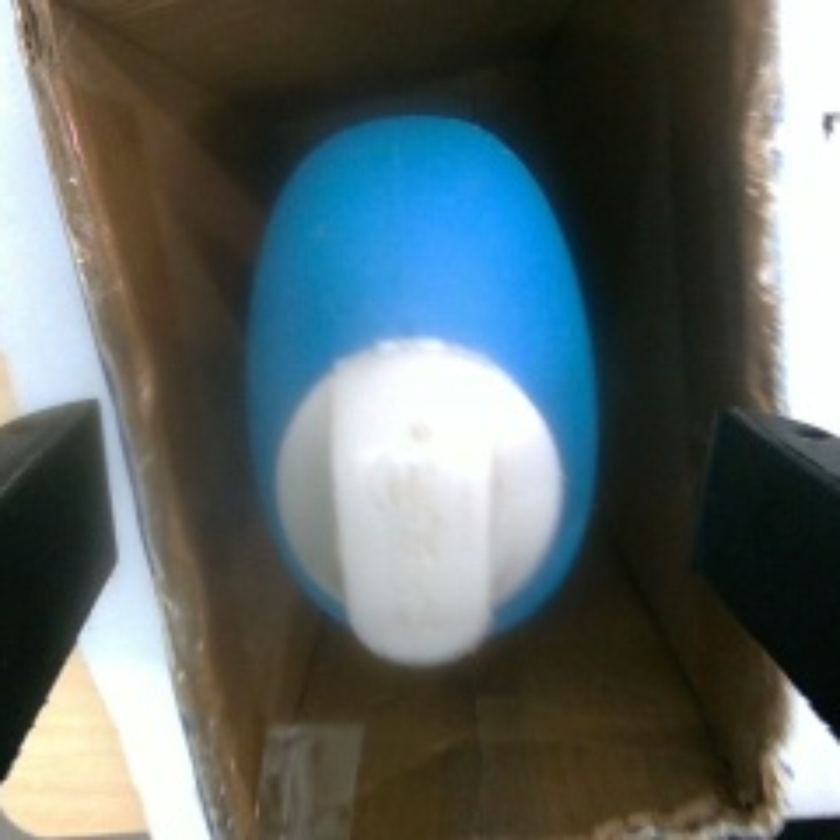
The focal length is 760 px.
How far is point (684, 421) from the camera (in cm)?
13.0
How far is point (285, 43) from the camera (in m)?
0.16
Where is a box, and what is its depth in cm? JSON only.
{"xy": [600, 729], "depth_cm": 14.7}
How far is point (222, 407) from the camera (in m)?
0.15
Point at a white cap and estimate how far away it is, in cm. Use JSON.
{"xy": [418, 463], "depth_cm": 6.6}
